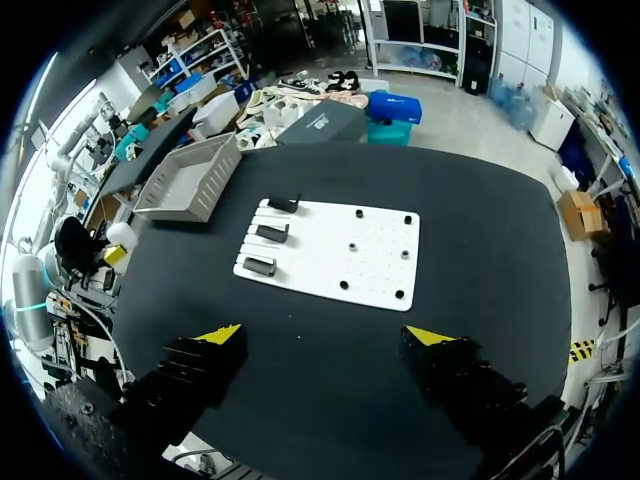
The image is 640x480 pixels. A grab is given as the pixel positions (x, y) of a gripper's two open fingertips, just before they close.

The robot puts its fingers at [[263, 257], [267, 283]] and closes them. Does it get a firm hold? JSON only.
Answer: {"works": true}

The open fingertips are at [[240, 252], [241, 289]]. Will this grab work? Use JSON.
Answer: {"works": false, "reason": "misses"}

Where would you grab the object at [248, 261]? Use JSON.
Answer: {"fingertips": [[261, 281], [269, 257]]}

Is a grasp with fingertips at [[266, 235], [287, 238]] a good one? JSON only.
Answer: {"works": false, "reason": "too_narrow"}

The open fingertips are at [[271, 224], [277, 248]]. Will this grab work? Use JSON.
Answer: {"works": true}

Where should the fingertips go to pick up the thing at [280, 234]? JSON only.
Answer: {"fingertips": [[272, 248], [280, 226]]}

